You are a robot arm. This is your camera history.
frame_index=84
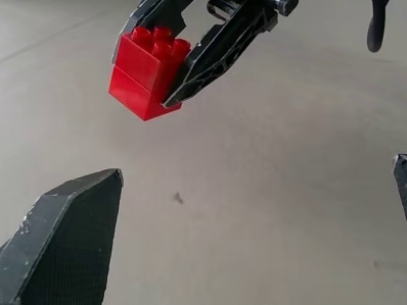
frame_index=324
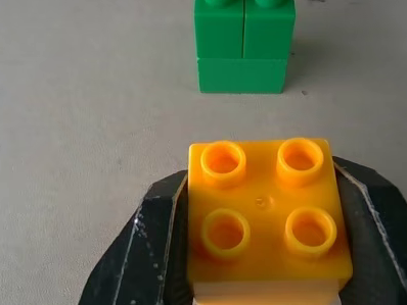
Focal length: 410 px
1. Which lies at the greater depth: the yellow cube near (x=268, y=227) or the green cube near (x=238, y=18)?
the green cube
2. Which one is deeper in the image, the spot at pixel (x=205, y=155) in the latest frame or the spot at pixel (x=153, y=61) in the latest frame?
the spot at pixel (x=153, y=61) in the latest frame
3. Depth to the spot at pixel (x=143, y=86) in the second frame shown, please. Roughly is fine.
15 centimeters
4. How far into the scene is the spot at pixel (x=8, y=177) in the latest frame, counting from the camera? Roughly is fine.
13 centimeters
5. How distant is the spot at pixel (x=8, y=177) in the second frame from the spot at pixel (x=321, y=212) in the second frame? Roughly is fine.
10 centimeters
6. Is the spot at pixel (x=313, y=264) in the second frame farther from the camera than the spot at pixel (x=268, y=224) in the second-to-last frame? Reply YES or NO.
NO
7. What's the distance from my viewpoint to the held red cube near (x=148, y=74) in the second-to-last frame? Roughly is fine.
23 centimeters
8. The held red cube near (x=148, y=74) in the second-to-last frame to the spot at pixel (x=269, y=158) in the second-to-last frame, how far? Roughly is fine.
10 centimeters
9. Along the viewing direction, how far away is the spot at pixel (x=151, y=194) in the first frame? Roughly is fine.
25 centimeters
